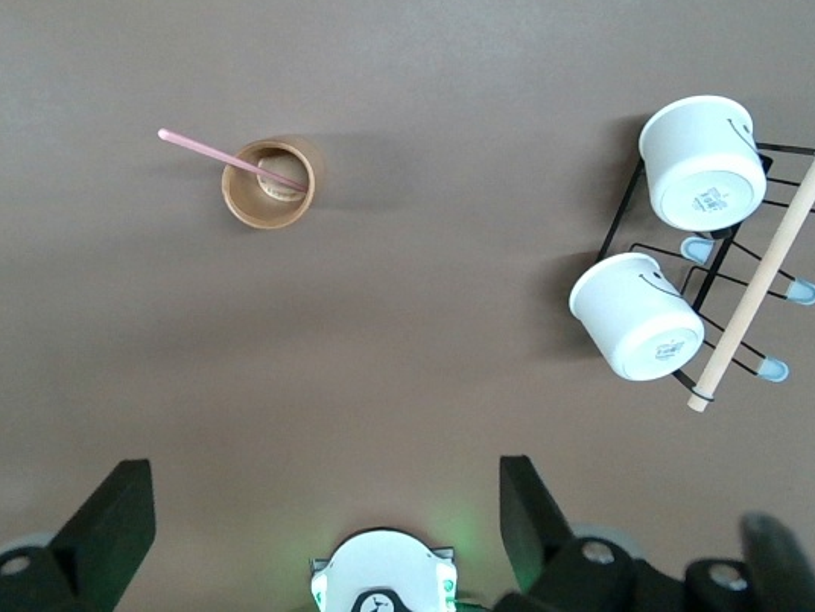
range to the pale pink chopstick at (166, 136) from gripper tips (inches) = 14.2
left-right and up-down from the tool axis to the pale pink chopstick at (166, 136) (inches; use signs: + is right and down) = (-5.6, -4.4)
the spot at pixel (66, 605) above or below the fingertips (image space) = below
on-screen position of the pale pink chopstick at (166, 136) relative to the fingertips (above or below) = above
